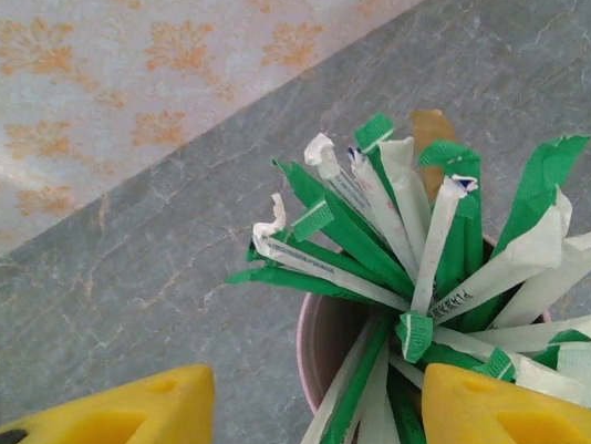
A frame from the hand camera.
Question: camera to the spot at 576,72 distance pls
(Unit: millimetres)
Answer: 315 mm

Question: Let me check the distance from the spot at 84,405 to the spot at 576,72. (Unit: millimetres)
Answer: 375 mm

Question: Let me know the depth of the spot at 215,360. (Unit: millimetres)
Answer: 374 mm

